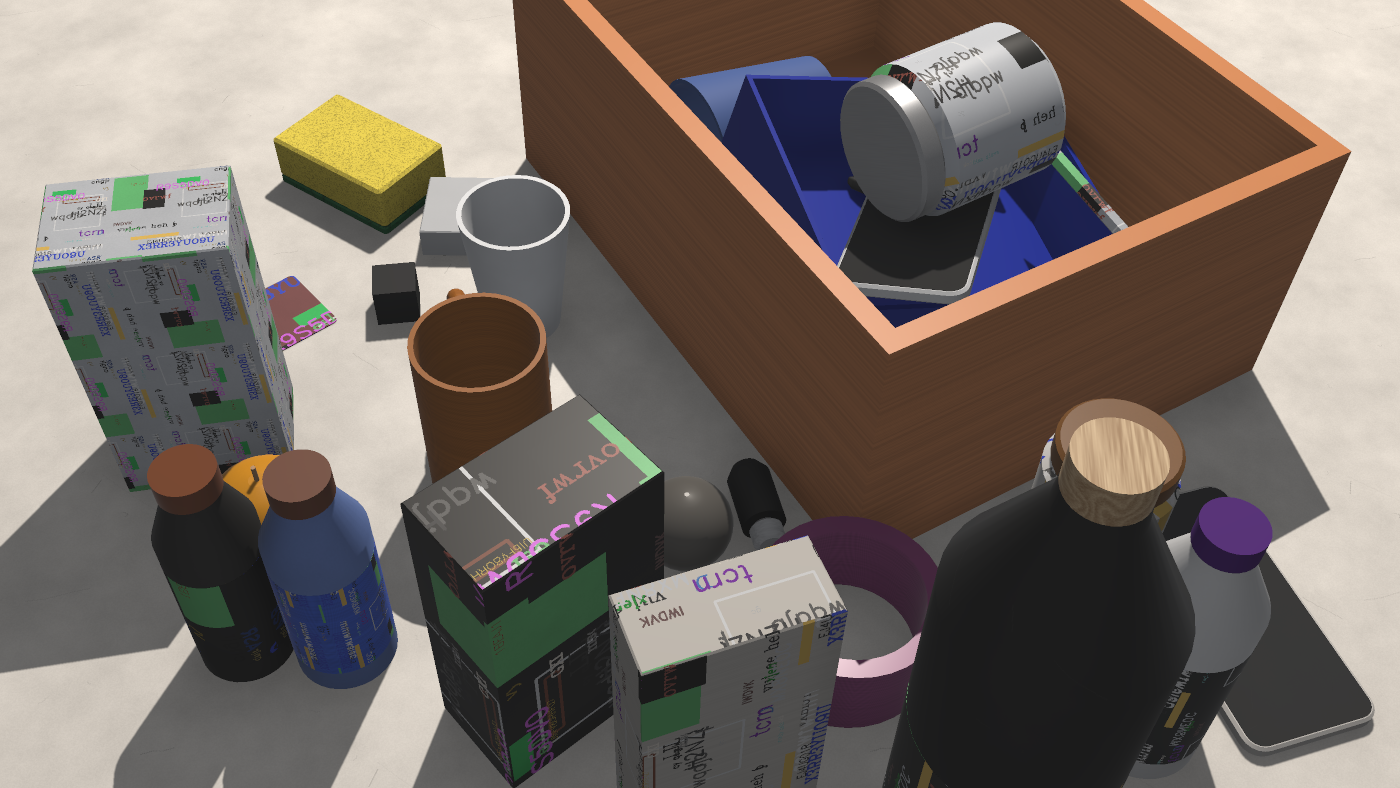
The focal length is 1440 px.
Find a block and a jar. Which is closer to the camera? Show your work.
Block: pixel (396, 293), depth ≈ 87.9 cm
Jar: pixel (953, 122), depth ≈ 73.9 cm
Comparison: 73.9 < 87.9
Answer: jar
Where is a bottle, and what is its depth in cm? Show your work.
Location: (325, 573)
Opposite edges: (271, 586), (376, 551)
Apparent span = √((376 − 271)² + (586 − 551)²) = 111 px
Physical span ≈ 5.0 cm
Depth = focal length × physical span / apparent span = 1440 × 5.0 / 111 = 64.9 cm
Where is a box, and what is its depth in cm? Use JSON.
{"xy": [165, 316], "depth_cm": 71.5}
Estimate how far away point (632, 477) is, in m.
0.605
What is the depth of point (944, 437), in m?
0.736
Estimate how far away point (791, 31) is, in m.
1.042
